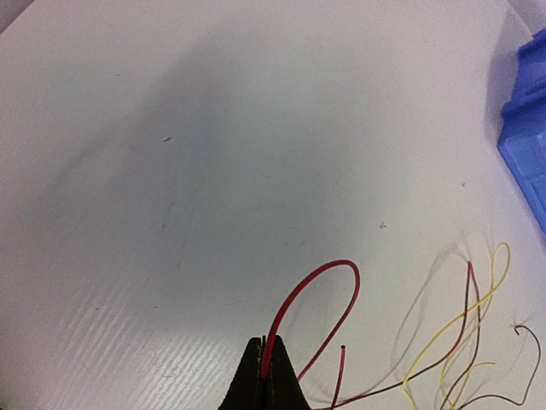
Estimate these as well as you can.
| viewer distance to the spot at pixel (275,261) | 15 centimeters |
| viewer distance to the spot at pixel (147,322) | 14 centimeters |
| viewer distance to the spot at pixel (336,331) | 16 centimeters |
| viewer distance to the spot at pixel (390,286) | 17 centimeters |
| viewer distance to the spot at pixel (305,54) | 17 centimeters |
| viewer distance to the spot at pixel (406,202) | 18 centimeters |
